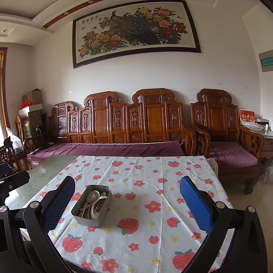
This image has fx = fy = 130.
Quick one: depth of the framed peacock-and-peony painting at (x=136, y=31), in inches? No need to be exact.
The camera is 52 in from the framed peacock-and-peony painting at (x=136, y=31).

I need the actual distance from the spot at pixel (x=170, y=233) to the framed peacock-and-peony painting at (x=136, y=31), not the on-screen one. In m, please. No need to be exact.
They're about 1.99 m apart.

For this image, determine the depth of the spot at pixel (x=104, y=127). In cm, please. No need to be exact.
168 cm or so.

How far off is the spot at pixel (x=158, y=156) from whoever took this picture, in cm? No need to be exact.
That's 118 cm.

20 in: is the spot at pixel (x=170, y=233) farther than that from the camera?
no

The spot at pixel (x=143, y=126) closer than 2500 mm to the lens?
yes

